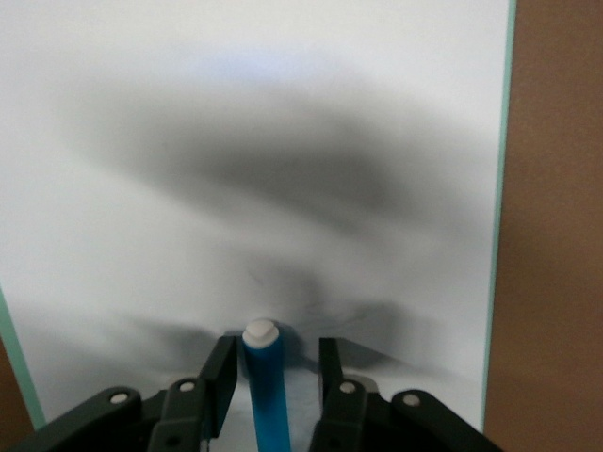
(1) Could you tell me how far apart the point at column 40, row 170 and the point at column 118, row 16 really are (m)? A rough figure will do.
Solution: About 0.07 m.
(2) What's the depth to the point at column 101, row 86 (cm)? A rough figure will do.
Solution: The camera is 13 cm from the point at column 101, row 86.
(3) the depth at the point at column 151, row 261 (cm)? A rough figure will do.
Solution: 15 cm, roughly.
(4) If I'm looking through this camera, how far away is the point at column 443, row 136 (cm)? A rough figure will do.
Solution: 13 cm, roughly.
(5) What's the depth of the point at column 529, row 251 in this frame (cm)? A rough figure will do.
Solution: Roughly 15 cm from the viewpoint.
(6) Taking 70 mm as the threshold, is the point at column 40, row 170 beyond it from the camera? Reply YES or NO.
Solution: YES
